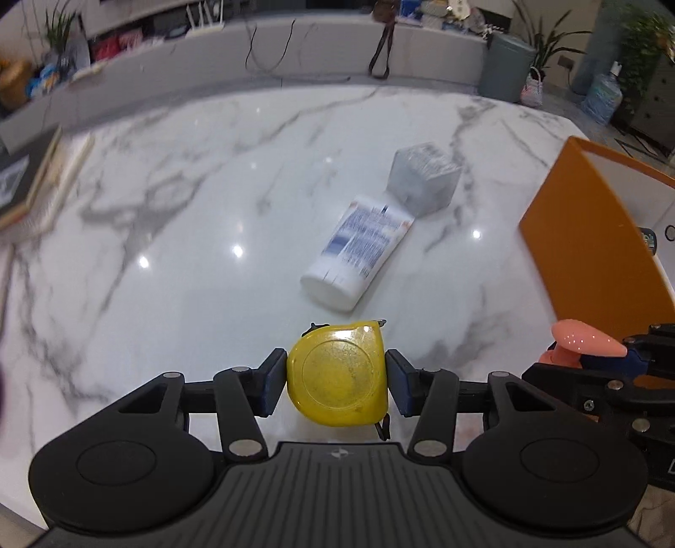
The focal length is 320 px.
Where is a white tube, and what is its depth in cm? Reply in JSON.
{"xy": [358, 253], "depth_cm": 22.1}
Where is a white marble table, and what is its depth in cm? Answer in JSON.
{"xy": [190, 253], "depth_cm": 24.7}
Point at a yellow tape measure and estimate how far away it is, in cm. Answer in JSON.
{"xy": [337, 373], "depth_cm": 13.6}
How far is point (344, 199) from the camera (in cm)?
28.6
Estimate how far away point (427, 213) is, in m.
0.277
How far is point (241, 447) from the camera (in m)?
0.061
